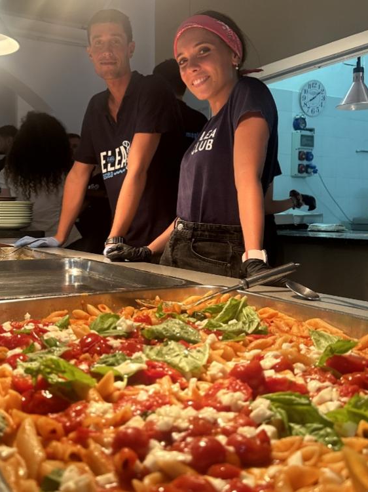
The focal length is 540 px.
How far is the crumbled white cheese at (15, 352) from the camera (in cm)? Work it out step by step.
Edges: (7, 354), (23, 350)
Real span ≈ 3.1 cm
Apparent span = √((23 - 7)² + (354 - 350)²) = 16 px
Depth = focal length × real span / apparent span = 540 × 3.1 / 16 = 104.6 cm
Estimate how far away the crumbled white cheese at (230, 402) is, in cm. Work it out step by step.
Edges: (217, 399), (248, 402)
Real span ≈ 4.6 cm
Apparent span = √((248 - 217)² + (402 - 399)²) = 31 px
Depth = focal length × real span / apparent span = 540 × 4.6 / 31 = 80.1 cm
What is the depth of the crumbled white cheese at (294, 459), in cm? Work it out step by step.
Edges: (286, 462), (303, 462)
Real span ≈ 1.9 cm
Apparent span = 303 - 286 = 17 px
Depth = focal length × real span / apparent span = 540 × 1.9 / 17 = 60.4 cm
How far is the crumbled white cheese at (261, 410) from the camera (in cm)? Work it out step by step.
Edges: (259, 397), (259, 424)
Real span ≈ 3.7 cm
Apparent span = 424 - 397 = 27 px
Depth = focal length × real span / apparent span = 540 × 3.7 / 27 = 74.0 cm
